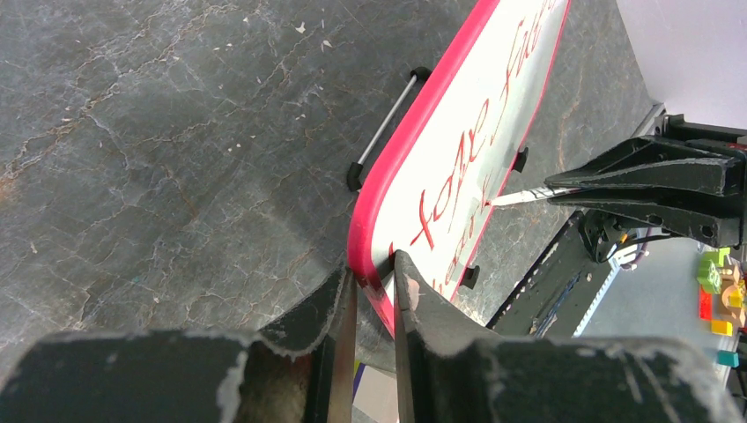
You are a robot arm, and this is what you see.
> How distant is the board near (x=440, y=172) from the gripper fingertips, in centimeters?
About 4.5 cm
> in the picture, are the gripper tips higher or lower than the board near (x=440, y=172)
Lower
